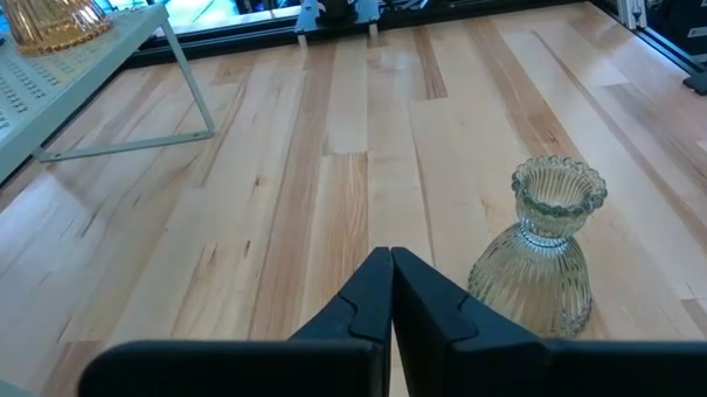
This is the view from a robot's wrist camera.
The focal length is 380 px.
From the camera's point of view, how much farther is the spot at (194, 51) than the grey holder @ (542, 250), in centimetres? 43.9
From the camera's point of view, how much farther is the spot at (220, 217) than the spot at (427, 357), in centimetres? 26.9
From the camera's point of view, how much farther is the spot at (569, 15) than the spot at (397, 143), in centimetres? 15.6
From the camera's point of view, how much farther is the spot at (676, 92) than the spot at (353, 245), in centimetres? 7.1
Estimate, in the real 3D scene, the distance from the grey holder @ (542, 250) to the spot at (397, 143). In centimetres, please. 20.8
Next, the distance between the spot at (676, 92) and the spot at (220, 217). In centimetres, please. 45.1
